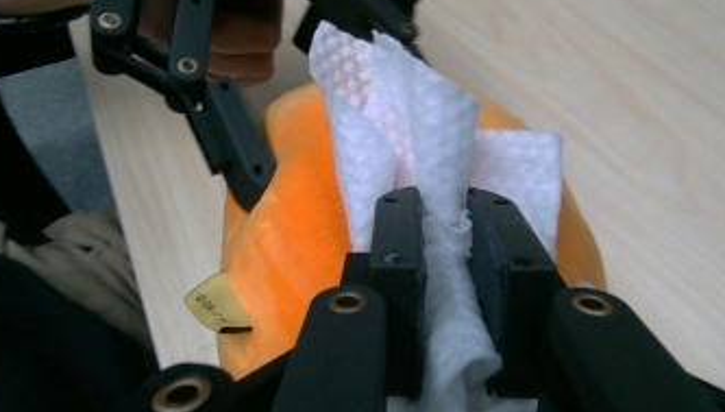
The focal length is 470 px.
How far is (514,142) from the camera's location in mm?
135

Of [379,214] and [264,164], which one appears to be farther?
[264,164]

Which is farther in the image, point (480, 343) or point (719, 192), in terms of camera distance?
point (719, 192)

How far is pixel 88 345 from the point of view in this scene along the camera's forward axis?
279 millimetres

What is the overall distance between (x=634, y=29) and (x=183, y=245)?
0.277 m

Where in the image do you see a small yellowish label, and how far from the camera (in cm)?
(214, 308), 11.2 cm

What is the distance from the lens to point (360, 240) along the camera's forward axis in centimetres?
10.6

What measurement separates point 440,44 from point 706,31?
0.496ft

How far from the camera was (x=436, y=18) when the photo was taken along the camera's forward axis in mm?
299

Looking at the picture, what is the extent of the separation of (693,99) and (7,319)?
1.265ft

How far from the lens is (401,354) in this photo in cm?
7.6

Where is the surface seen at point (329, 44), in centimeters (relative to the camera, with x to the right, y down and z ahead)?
(-1.0, -5.3, 15.4)

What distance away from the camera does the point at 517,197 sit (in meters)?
0.129

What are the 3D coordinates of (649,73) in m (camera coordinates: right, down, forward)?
(0.156, -0.072, 0.244)

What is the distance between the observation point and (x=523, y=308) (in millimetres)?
72

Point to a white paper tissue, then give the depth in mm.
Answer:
(423,136), 117 mm

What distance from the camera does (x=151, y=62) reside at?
0.467ft

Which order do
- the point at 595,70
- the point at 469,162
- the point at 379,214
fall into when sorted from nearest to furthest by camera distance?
the point at 379,214 < the point at 469,162 < the point at 595,70

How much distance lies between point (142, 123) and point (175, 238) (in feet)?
0.304
